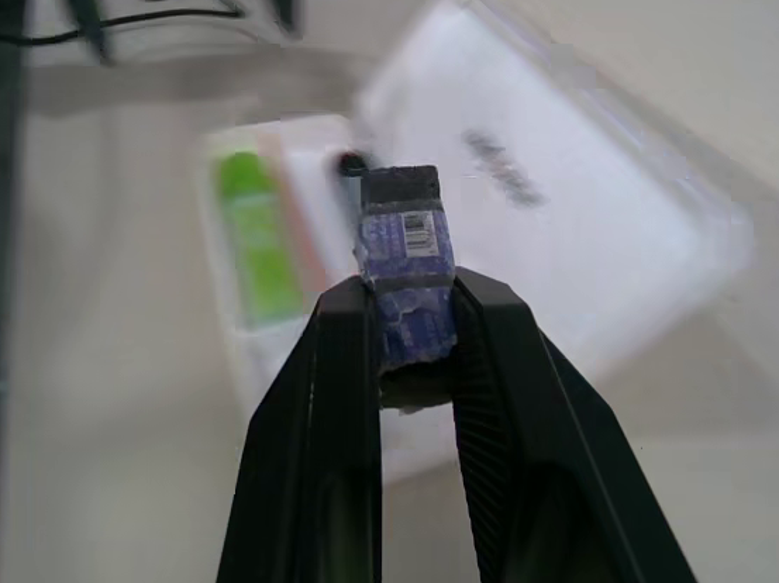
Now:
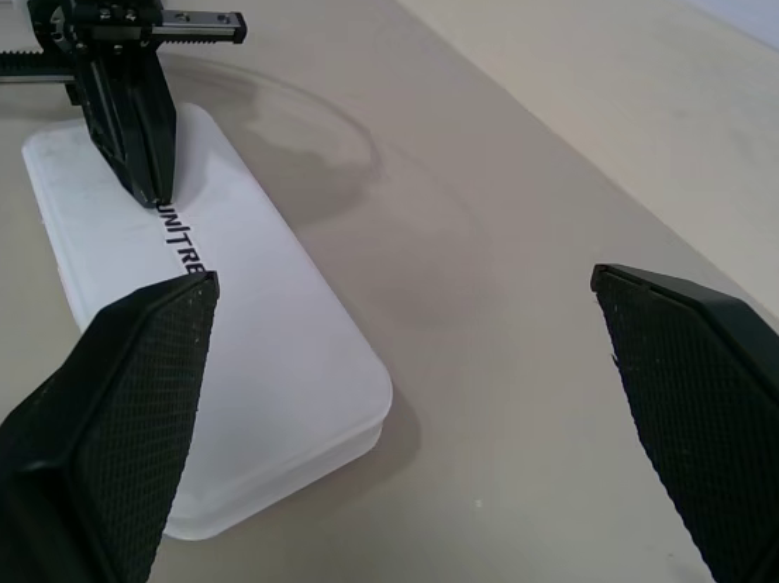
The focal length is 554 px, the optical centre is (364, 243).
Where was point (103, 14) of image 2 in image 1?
moved
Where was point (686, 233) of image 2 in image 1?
out of view
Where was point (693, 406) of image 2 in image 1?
on the gripper
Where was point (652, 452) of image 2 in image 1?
on the gripper
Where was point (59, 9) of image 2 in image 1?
moved
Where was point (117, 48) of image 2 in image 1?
moved
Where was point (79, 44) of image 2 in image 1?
moved
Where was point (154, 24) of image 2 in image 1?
moved
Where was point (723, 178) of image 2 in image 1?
out of view
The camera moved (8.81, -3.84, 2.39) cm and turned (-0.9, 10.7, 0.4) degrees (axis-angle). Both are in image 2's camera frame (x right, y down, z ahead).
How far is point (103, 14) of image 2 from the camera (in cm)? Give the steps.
Match in image 1: it moved, so can't triangulate
Estimated depth ≈ 22.2 cm
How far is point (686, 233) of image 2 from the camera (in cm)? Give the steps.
Match in image 1: out of view, so can't triangulate
Estimated depth ≈ 33.9 cm
